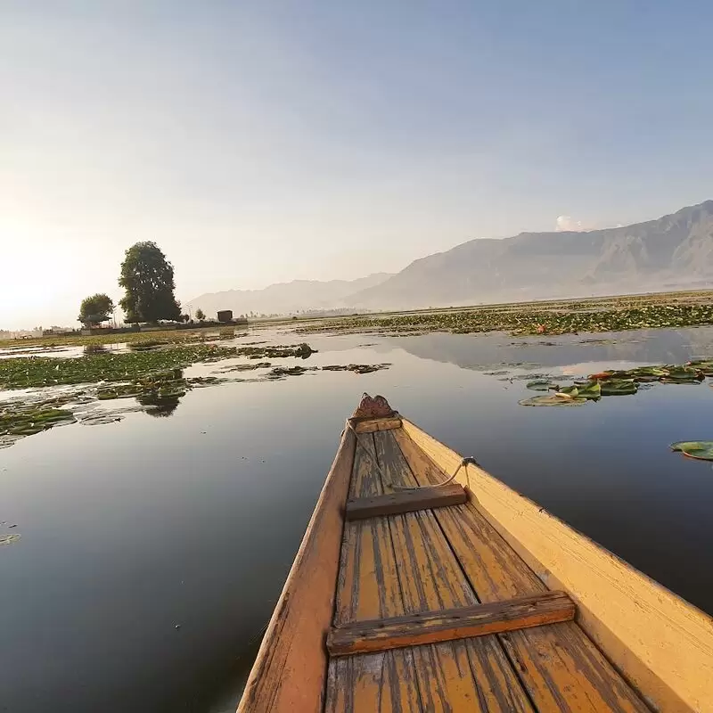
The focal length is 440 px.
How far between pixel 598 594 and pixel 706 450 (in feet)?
15.2

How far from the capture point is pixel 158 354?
25234 millimetres

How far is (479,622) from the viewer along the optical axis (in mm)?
2248

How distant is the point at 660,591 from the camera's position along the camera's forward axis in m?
1.80

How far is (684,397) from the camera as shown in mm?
8578

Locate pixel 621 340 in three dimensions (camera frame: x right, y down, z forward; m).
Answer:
(11.02, -0.69, 18.36)

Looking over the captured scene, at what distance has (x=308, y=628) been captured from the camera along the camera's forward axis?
2.12 meters

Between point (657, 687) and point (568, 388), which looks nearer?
point (657, 687)

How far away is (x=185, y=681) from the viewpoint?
282cm

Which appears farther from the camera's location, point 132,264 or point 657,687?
point 132,264

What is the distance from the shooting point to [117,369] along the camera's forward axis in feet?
63.5

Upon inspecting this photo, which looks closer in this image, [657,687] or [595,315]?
[657,687]

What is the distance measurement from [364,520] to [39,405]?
12.3 m

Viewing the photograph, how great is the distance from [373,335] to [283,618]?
3078 cm

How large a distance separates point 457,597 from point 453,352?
16.9 meters

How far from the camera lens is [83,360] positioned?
79.3 ft

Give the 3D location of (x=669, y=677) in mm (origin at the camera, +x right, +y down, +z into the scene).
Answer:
(1255, 1287, 1770)

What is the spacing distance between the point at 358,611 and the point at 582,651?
115cm

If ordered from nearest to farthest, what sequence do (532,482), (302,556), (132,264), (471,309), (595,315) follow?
(302,556), (532,482), (595,315), (132,264), (471,309)

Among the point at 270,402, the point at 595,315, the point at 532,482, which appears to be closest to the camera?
the point at 532,482

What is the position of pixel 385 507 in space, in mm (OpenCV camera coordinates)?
(256, 1335, 3906)

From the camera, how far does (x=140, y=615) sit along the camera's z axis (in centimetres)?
349

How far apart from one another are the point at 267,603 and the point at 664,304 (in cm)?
4634
